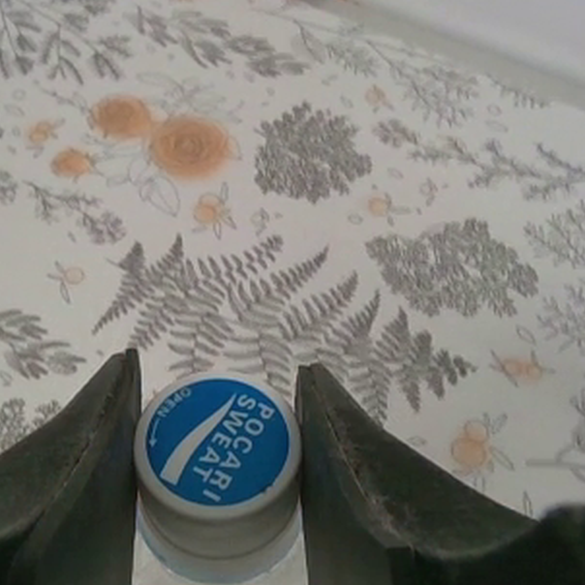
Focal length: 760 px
In reality, the bottle cap is 26 millimetres wide.
Along the camera's viewing axis, the bottle cap is 127 millimetres out.
